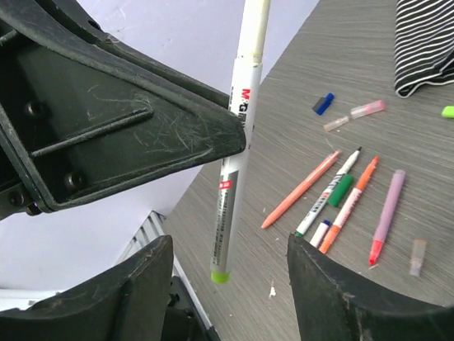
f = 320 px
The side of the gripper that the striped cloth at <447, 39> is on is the right.
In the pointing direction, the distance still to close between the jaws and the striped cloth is 287 millimeters.
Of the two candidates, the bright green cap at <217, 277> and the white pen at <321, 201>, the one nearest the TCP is the bright green cap.
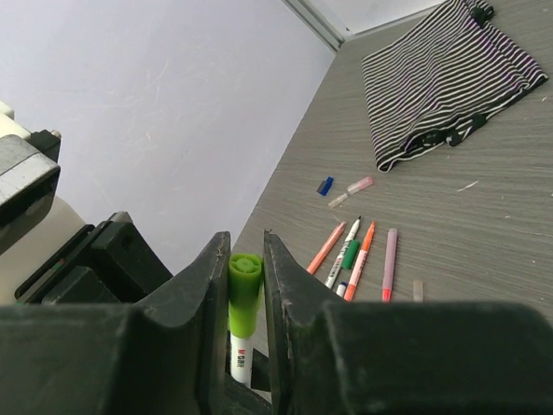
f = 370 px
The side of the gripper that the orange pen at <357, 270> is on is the right.
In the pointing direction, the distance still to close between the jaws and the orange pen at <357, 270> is 149 millimeters.
